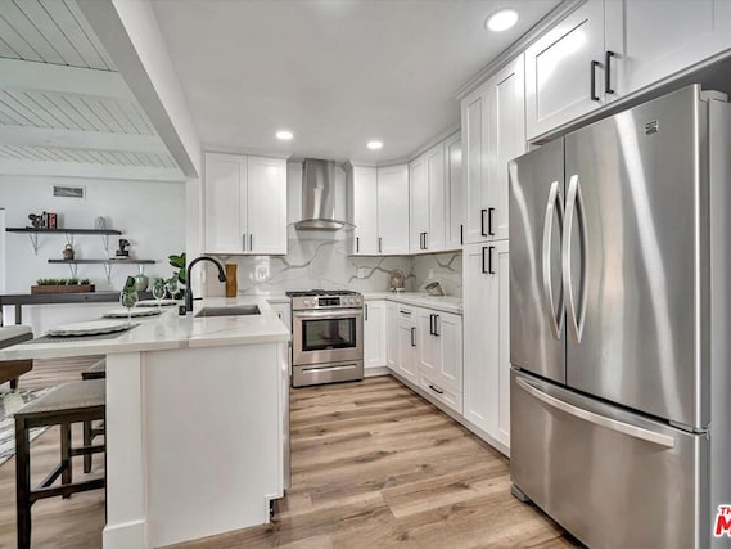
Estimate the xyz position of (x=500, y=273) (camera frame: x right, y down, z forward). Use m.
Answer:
(0.81, -0.01, 2.13)

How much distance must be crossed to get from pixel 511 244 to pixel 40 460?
3.10 meters

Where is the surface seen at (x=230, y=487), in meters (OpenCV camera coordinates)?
(-0.61, 0.97, 1.61)

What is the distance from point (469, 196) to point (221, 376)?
1.87m

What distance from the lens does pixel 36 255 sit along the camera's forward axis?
5.05m

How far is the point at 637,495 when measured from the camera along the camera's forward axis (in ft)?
3.96

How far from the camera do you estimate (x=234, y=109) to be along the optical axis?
2.82 meters

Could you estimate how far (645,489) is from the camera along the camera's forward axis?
1186 millimetres

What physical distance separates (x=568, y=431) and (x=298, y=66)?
2448 mm

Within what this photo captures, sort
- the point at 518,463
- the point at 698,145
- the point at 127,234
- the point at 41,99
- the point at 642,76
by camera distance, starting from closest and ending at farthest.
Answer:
the point at 698,145, the point at 642,76, the point at 518,463, the point at 41,99, the point at 127,234

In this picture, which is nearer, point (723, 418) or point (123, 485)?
point (723, 418)

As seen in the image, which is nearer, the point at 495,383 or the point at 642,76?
the point at 642,76

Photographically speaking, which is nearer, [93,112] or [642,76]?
[642,76]

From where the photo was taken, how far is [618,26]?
4.70 feet

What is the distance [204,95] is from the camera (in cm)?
259

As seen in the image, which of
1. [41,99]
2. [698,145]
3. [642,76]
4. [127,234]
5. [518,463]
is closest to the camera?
[698,145]

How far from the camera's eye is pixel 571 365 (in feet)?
4.79

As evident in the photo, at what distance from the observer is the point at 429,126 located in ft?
10.6

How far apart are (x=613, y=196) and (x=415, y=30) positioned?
4.41 ft

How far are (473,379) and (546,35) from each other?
2.05 meters

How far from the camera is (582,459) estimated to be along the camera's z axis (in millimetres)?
1406

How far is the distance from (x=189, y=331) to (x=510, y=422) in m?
1.73

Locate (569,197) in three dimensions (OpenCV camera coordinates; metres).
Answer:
(0.82, -0.31, 1.42)
